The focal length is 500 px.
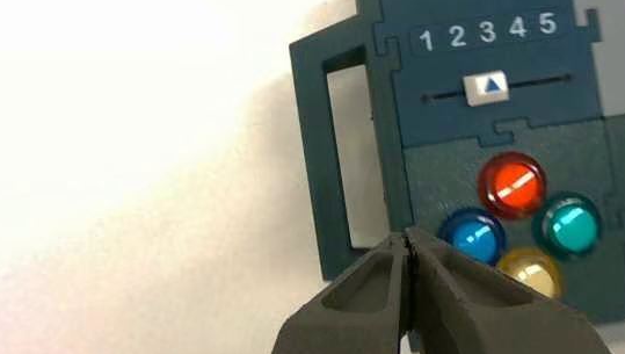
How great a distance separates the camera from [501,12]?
0.23 m

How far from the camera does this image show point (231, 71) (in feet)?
1.11

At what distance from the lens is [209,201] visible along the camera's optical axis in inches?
13.37

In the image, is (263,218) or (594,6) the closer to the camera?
(594,6)

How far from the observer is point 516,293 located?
0.09 m

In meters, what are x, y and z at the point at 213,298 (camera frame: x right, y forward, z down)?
(-0.063, 0.339, 0.079)

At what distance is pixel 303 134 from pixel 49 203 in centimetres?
20.3

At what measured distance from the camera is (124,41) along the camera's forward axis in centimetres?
34.7

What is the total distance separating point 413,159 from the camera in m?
0.24

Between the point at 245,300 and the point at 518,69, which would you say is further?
the point at 245,300

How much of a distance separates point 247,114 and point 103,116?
95mm

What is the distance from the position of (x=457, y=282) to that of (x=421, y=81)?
0.513 ft

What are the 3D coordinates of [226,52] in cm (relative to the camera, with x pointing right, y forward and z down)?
(-5.6, 33.9, -8.2)

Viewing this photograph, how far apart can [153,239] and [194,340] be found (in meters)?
0.07

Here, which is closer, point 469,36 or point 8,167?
point 469,36

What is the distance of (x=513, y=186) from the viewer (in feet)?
0.74

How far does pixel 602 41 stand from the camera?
22.8 centimetres

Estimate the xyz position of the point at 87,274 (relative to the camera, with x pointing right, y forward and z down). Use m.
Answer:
(-0.146, 0.349, 0.064)

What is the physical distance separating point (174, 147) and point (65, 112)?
0.252 feet

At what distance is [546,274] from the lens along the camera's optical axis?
0.734ft

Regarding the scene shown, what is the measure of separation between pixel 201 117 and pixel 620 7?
254mm
